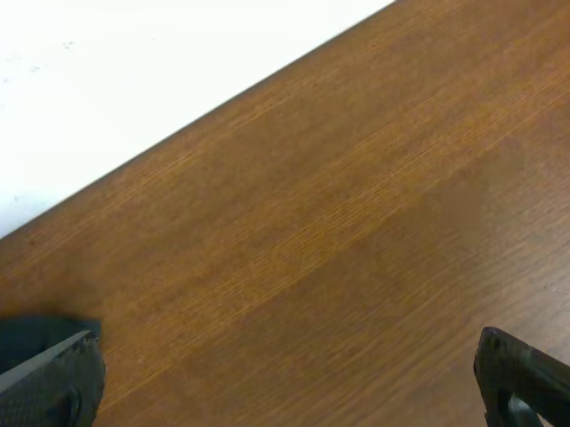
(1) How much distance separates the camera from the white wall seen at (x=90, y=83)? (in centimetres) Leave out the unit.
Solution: 21.9
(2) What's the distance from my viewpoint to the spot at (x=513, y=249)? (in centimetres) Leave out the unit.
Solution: 27.3
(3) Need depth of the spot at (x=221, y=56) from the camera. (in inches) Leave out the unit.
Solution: 10.3
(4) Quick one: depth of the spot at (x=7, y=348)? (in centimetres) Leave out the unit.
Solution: 25.8
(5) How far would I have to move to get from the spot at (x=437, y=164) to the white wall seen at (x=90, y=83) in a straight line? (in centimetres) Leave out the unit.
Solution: 24.0
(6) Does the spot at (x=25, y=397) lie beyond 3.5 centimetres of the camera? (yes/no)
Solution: Yes.
